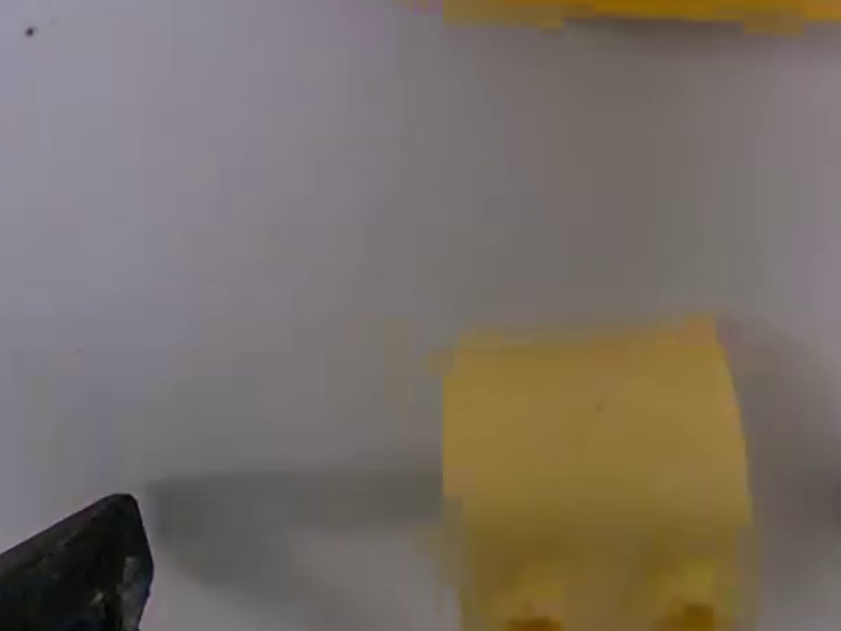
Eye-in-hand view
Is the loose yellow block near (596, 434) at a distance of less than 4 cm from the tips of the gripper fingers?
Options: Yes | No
Yes

